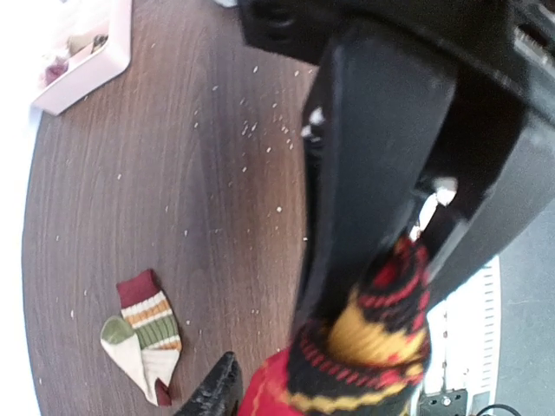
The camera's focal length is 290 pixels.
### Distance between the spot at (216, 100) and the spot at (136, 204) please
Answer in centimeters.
19.6

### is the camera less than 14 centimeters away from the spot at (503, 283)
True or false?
False

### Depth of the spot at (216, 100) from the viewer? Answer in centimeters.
40.9

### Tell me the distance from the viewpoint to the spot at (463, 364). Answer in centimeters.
29.9

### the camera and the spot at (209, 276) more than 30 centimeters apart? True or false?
True

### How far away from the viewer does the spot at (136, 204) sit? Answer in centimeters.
40.1

